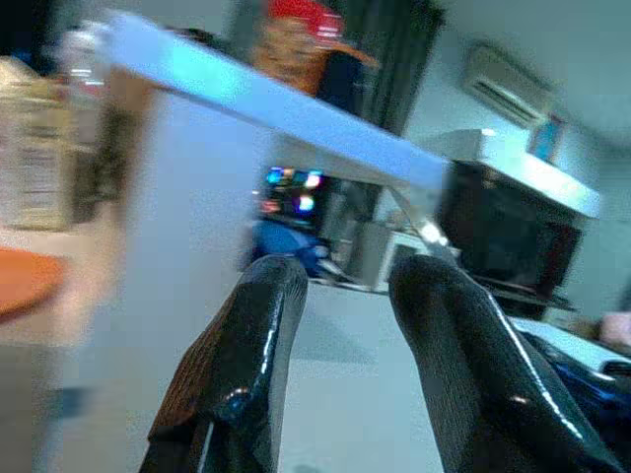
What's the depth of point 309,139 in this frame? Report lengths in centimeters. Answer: 34.8cm.
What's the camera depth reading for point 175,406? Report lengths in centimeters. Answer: 6.1cm.
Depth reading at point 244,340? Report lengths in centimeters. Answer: 6.4cm.
